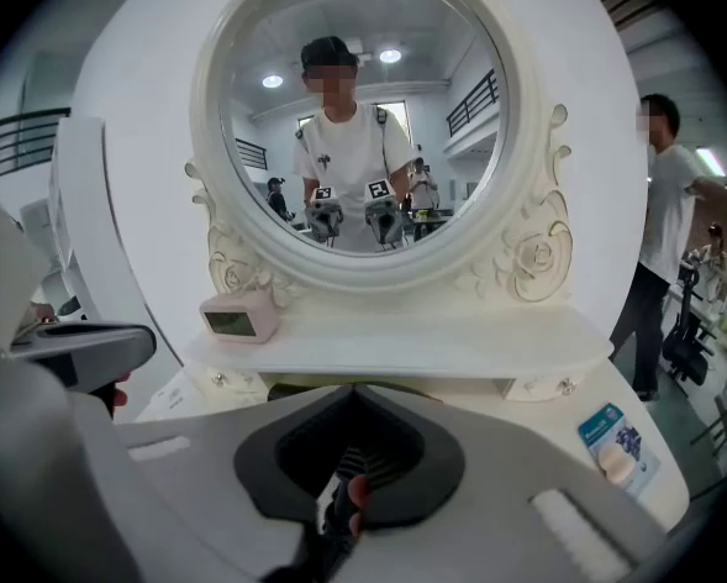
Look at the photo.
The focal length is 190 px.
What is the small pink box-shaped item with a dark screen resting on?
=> It is resting on the white shelf of a dressing table, below the mirror.
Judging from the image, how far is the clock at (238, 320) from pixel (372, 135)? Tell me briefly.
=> I get 0.840m.
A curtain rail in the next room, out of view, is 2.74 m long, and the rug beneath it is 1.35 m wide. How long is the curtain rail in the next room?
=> The curtain rail is 2.74 m long.
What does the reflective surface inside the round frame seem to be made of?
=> It seems to be made of mirrored glass.
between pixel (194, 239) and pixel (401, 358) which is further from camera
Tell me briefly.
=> Pixel (194, 239), I'd say.
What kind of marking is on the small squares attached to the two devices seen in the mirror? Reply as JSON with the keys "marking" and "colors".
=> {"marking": "blocky square code pattern", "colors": ["black", "white"]}
